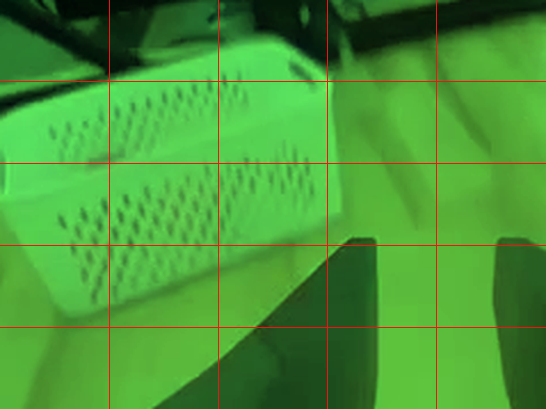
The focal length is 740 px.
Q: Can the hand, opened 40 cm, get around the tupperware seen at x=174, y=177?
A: Yes
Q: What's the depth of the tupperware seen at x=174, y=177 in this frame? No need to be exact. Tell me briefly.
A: 39 cm.
